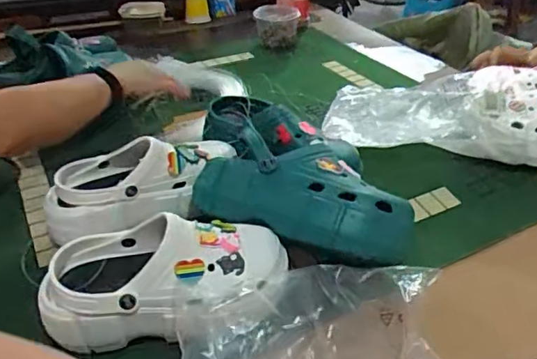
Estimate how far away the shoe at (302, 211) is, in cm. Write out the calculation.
Edge pixels: (204, 166), (414, 232)
Physical size across the line of sight: about 26.1 cm
Apparent size = sqrt((414 - 204)^2 + (232 - 166)^2) = 220 px
Focal length: about 530 px
Distance from the camera = focal length * physical size / apparent size = 530 * 26.1 / 220 = 62.9 cm
